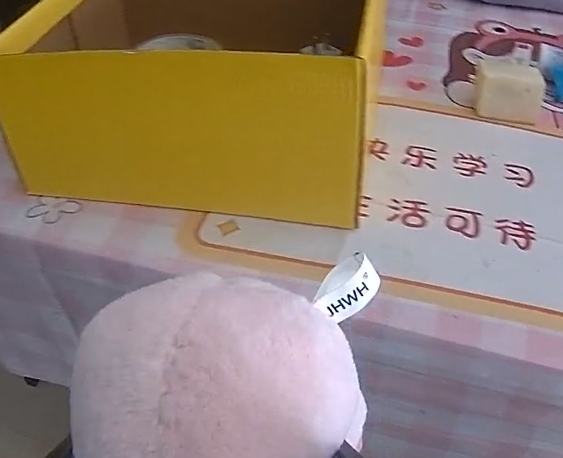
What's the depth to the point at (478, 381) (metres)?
0.322
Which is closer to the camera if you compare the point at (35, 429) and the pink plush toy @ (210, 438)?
pink plush toy @ (210, 438)
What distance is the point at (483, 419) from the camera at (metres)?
0.342
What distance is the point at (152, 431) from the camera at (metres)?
0.106
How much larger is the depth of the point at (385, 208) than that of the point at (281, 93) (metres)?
0.075
